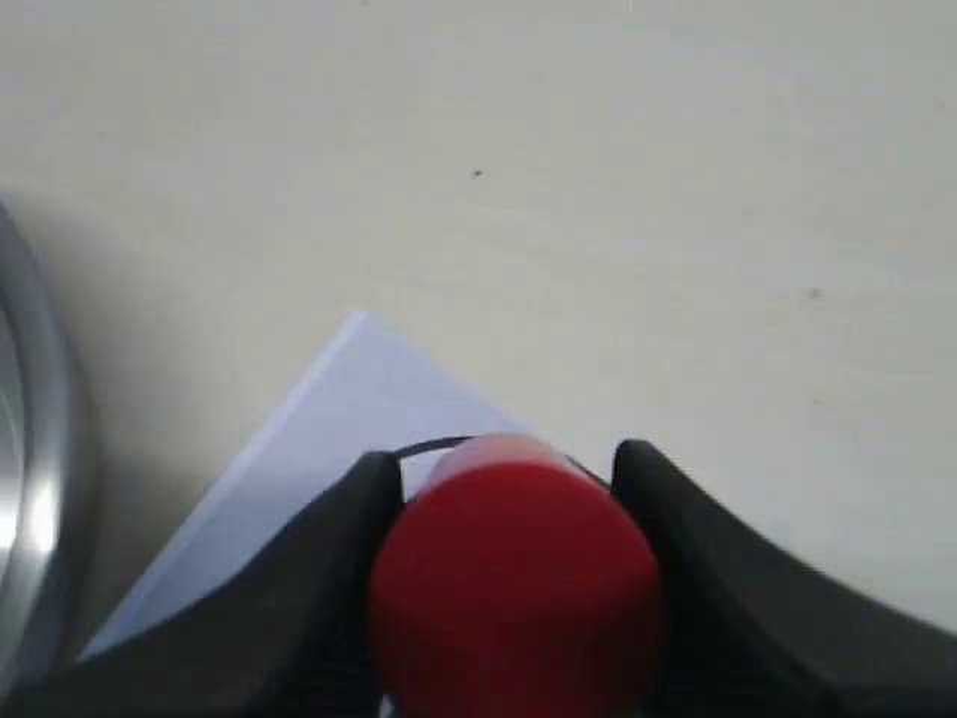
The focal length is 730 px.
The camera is 178 millimeters above the table.
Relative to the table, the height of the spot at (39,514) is 44 millimeters.
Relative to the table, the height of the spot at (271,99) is 0 millimeters.
